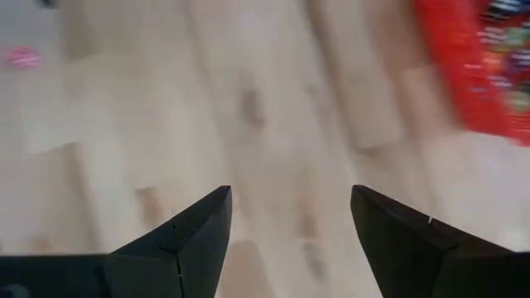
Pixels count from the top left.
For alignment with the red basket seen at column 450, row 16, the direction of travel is right.
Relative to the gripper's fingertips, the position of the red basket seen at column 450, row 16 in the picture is higher.
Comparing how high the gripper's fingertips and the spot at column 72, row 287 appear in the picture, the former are higher.
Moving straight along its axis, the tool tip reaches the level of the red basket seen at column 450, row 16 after 10.8 centimetres.
